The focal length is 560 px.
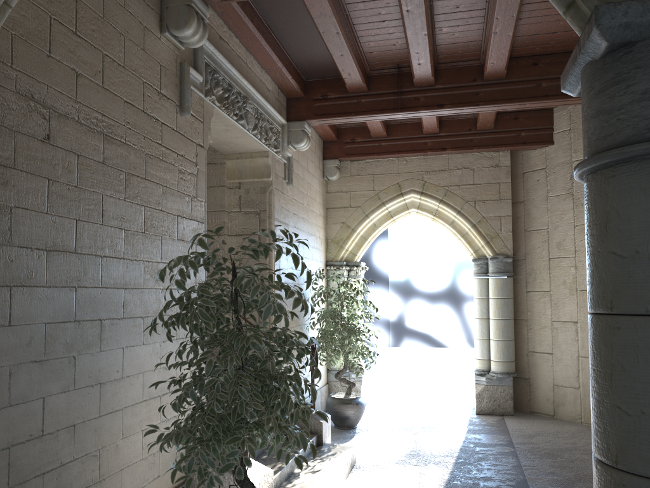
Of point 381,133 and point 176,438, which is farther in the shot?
point 381,133

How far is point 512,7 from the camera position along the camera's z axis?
360cm

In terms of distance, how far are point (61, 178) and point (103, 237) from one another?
0.34 metres

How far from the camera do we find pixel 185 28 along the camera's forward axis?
9.63 feet

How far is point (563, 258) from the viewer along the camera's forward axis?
5.95 metres

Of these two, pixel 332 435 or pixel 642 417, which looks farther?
pixel 332 435

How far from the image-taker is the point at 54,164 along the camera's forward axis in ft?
7.06

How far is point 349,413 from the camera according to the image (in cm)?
553

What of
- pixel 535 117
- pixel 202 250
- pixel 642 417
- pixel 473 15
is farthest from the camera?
pixel 535 117

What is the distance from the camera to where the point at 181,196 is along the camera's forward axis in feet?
10.3

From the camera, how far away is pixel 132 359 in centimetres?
265

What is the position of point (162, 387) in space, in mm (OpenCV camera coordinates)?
(-842, 605, 2909)

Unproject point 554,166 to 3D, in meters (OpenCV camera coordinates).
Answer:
(2.48, -1.11, 6.07)

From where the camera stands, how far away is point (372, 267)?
8477mm

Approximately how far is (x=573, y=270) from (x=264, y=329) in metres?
4.25

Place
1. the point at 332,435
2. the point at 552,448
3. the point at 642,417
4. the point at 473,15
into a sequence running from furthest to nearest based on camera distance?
1. the point at 332,435
2. the point at 552,448
3. the point at 473,15
4. the point at 642,417

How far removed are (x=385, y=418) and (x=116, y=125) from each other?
4.49m

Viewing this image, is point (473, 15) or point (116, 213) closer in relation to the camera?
point (116, 213)

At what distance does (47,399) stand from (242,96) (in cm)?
267

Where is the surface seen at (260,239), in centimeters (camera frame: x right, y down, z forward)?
(-55, -26, 476)

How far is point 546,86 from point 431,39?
1139 mm

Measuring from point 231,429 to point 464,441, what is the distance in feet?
11.2

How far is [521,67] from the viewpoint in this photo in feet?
15.6
